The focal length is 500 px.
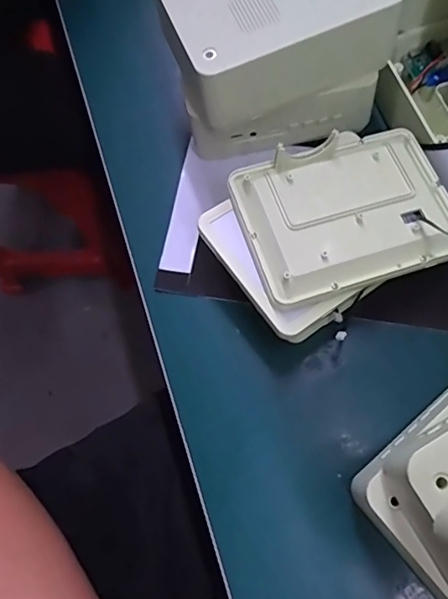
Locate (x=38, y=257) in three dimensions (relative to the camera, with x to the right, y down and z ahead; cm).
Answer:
(-38.3, -8.8, 104.5)

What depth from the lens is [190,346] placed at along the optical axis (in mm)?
377

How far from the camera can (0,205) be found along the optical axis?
1.113m

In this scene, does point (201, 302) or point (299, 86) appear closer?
point (299, 86)

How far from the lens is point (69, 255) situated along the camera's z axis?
104.7cm

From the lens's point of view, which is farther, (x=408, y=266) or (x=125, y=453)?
(x=125, y=453)

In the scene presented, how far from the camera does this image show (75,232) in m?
1.250

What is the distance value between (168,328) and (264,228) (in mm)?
118

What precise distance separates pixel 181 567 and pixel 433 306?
30.6 cm

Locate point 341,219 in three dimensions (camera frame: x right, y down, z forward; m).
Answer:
(0.073, -0.050, 0.305)

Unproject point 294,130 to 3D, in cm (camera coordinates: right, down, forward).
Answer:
(5.4, -12.8, 37.2)

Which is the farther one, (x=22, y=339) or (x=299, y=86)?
(x=22, y=339)

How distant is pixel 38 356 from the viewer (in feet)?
4.067

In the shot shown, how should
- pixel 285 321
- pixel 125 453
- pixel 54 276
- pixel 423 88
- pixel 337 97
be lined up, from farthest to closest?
pixel 54 276 → pixel 125 453 → pixel 423 88 → pixel 337 97 → pixel 285 321

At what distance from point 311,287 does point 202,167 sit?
6.50 inches

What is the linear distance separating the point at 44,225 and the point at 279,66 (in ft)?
3.320

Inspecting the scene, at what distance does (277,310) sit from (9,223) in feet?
3.395

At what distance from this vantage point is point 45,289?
1131 millimetres

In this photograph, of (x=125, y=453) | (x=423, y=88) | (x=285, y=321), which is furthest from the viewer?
(x=125, y=453)

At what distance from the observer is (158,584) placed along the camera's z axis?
43.1 centimetres

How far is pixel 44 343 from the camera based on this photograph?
4.007ft

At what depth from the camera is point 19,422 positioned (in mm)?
1287

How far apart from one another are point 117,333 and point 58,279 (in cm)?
20.2
